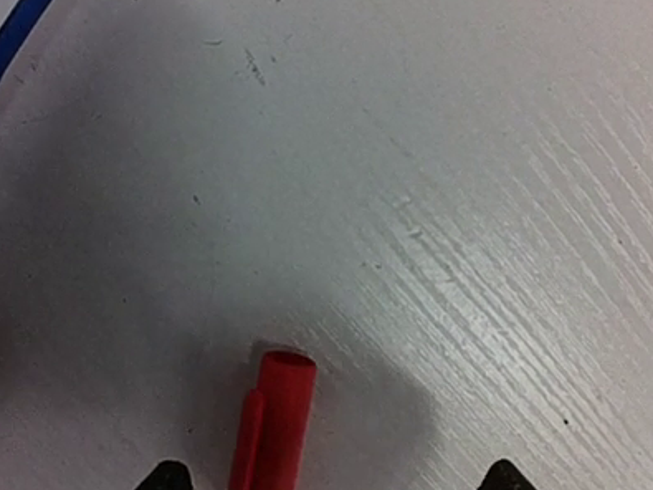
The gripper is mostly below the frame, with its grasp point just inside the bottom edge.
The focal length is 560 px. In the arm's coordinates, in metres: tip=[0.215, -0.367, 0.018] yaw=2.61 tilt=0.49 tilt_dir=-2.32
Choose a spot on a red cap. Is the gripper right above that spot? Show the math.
Red cap: pixel (276, 409)
Spot straight below the gripper: (333, 447)
Error right in the image ~ -0.012 m
Error up in the image ~ 0.010 m
Image right, in the arm's axes = (cos(yaw), sin(yaw)) = (cos(2.61), sin(2.61)) = (-0.862, 0.507)
Image up, in the arm's axes = (-sin(yaw), cos(yaw)) = (-0.507, -0.862)
Move = error right * image right + error up * image up = -0.012 * (-0.862, 0.507) + 0.010 * (-0.507, -0.862) = (0.005, -0.015) m
Target = tip + move = (0.215, -0.367) + (0.005, -0.015) = (0.220, -0.382) m
Length of the move = sqrt(0.005**2 + (-0.015)**2) = 0.016 m
Lined up (within 0.02 m)? 0.016 < 0.02, so yes
